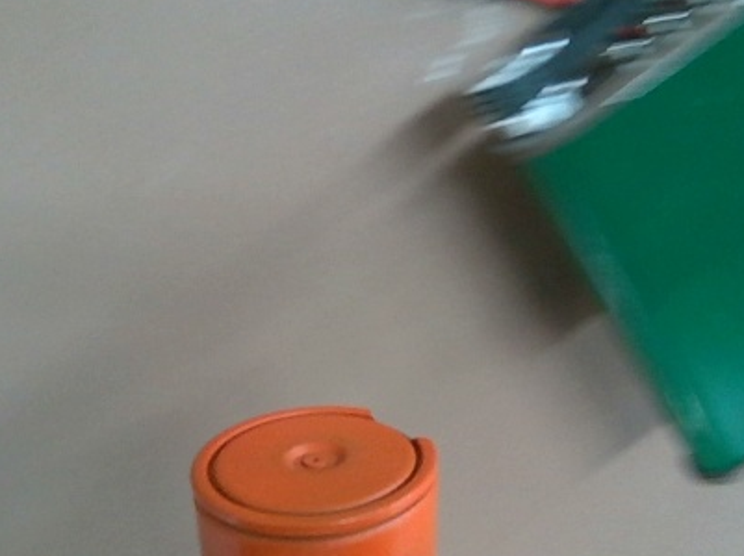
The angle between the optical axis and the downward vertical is 20°.
